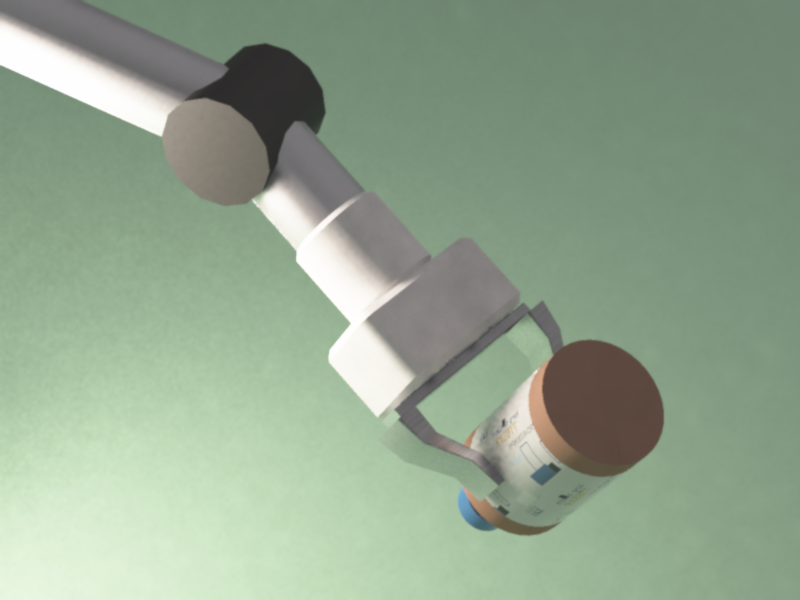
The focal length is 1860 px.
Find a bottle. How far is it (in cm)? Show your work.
Location: (564, 437)
Endpoints: (510, 396), (599, 492)
Size in pixels = √((599 - 510)² + (492 - 396)²) = 131 px
Physical size ≈ 6.4 cm
Depth = focal length × physical size / size in pixels = 1860 × 6.4 / 131 = 90.9 cm
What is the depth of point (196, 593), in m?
1.213
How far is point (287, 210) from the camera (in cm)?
95.5
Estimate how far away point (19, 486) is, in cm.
127.3
